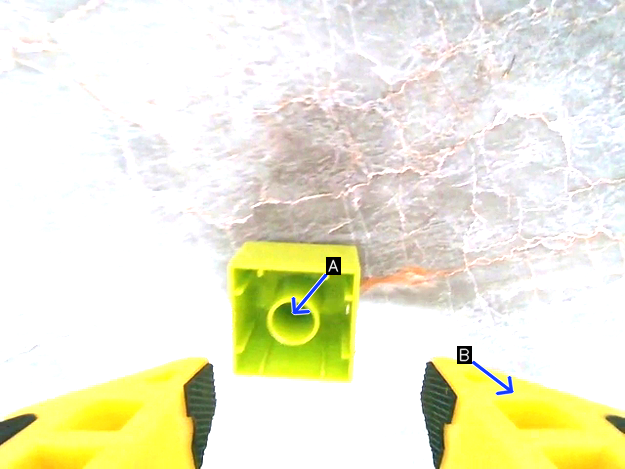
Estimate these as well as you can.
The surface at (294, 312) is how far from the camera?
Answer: Around 4.1 in
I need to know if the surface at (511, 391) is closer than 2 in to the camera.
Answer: No
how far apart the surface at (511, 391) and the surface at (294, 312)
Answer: Around 2.1 in
